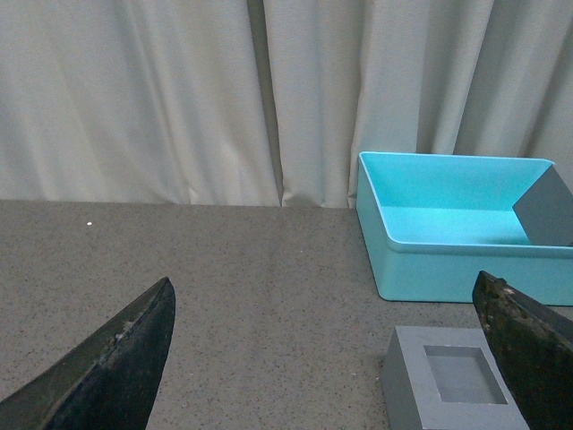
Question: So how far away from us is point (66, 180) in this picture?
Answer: About 61.2 centimetres

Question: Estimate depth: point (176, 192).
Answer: About 62.6 centimetres

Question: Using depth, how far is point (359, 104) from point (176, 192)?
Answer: About 33.9 centimetres

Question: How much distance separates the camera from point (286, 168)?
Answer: About 57.8 centimetres

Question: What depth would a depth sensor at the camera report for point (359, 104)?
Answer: About 53.6 centimetres

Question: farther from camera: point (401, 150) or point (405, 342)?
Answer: Point (401, 150)

